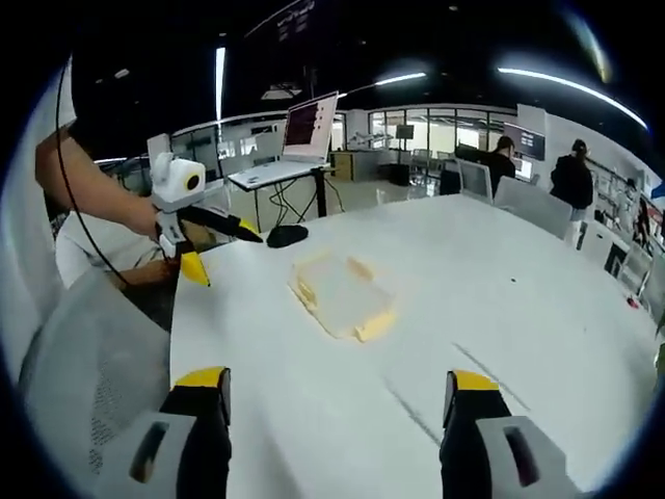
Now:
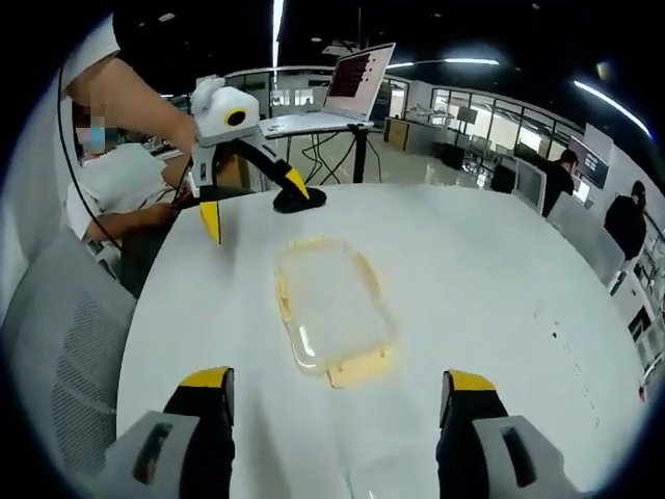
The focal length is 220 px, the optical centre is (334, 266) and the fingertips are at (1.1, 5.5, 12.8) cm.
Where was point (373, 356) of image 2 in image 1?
[382, 315]
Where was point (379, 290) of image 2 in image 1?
[372, 277]
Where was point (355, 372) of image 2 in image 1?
[374, 328]
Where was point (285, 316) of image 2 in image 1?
[311, 307]
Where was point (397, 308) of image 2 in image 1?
[388, 286]
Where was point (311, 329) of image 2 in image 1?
[331, 311]
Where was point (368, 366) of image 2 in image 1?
[381, 322]
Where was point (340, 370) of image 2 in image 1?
[363, 329]
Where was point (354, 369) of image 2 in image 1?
[372, 326]
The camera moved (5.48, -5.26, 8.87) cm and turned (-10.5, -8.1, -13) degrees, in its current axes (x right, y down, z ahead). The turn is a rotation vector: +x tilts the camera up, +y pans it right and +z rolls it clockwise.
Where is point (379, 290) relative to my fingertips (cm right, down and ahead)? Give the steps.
In image 1: (372, 277)
Lens distortion: small
With the camera's turn undone = (372, 277) rotated by (10.5, 8.1, 13) degrees = (406, 249)
Disparity in y = 249 − 290 = -41 px
Pixels from centre = 249 − 266 = -17 px
Depth = (focal length × move down − pixels from centre × move ahead) / disparity = (220 × (-5.26) − (-17) × 8.87) / (-41) = (-1157.2 − (-150.79)) / (-41) = -1006.41 / (-41) = 24.5 cm
Right of the camera ≈ 5.2 cm
Down from the camera ≈ 2.7 cm
Offset = (right, down, depth) − fingertips = (5.2, 2.7, 24.5) − (1.1, 5.5, 12.8) = (4.1, -2.8, 11.7) cm
If I closed now, would that point be between the fingertips? no
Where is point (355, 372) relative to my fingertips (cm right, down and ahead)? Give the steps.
In image 1: (374, 328)
Lens distortion: too large to triangulate
Estimated depth ≈ 17.7 cm
Right of the camera ≈ 1.9 cm
Down from the camera ≈ 9.4 cm
Offset = (right, down, depth) − fingertips = (1.9, 9.4, 17.7) − (1.1, 5.5, 12.8) = (0.8, 3.9, 4.9) cm
If I closed now, would that point be between the fingertips? no
